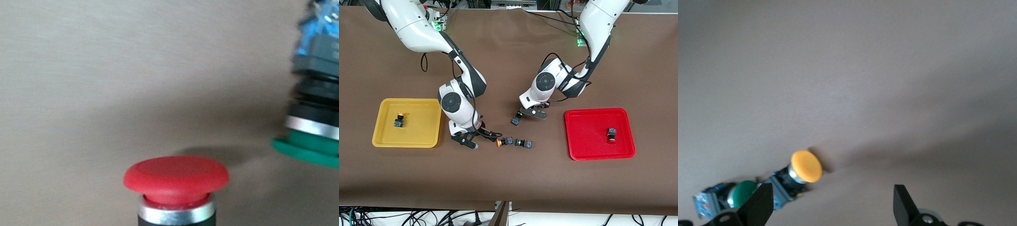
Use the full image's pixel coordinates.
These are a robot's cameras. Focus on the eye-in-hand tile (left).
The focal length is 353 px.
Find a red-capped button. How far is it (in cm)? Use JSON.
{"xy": [176, 192], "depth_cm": 12.0}
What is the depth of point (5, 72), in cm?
17.1
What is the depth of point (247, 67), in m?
0.177
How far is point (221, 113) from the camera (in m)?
0.181
